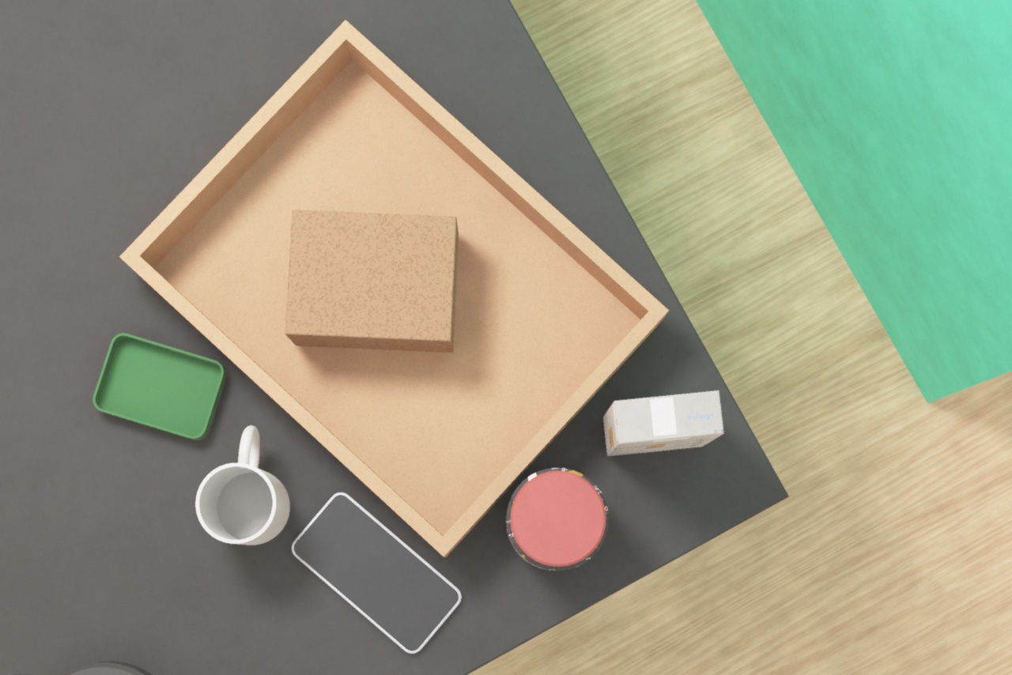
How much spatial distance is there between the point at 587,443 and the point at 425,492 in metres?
0.16

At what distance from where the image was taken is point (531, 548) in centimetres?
160.6

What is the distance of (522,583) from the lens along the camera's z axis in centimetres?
172.6

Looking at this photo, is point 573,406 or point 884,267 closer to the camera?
point 573,406

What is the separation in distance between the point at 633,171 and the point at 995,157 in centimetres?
79.1

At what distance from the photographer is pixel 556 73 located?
2.53m

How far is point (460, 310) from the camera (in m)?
1.75

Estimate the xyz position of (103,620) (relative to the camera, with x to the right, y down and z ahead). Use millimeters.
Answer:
(-372, 261, 1720)

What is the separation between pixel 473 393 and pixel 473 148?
0.23 meters

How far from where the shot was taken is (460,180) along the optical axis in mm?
1769

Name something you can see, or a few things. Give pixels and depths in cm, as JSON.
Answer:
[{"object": "mug", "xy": [243, 499], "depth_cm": 173.0}, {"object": "tray", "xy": [160, 386], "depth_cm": 174.4}]

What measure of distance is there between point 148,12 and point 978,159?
820 mm

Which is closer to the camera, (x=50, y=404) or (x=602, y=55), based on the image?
(x=50, y=404)

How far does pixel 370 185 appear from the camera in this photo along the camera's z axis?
1.77 metres

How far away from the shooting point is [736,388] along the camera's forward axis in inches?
97.37

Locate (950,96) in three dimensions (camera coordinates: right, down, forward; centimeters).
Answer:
(43.2, -23.5, 180.6)

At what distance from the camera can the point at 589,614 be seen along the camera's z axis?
243.6cm
